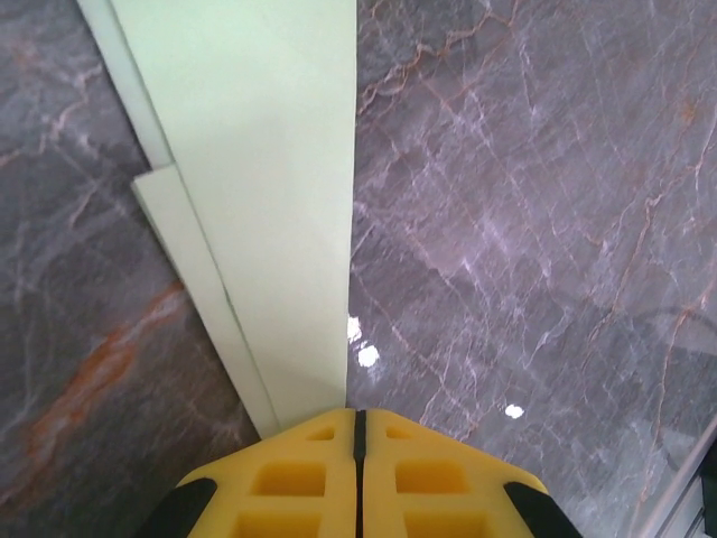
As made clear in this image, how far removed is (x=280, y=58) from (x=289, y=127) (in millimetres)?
11

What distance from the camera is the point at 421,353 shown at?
107mm

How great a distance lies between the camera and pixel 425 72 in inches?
3.85

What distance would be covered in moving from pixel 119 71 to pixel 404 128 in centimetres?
5.6

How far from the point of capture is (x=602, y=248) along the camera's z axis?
151 millimetres

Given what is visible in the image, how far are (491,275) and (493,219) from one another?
15 millimetres

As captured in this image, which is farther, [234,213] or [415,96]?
[415,96]

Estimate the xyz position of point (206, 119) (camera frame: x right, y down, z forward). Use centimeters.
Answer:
(-2.3, -2.4, 7.0)

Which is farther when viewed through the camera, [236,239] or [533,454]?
[533,454]

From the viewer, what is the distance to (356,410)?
90 mm

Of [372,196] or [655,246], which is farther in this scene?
[655,246]

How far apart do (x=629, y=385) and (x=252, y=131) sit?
0.177 meters

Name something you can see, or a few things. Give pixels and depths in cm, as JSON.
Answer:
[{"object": "paper", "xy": [263, 168], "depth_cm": 7.7}]

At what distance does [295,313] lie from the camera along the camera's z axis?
0.084 meters

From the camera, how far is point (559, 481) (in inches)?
5.97

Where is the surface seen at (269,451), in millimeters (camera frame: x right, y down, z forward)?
(-14, 30, 73)

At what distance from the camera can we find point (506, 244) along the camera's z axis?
0.396 ft

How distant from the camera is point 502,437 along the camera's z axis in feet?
0.425
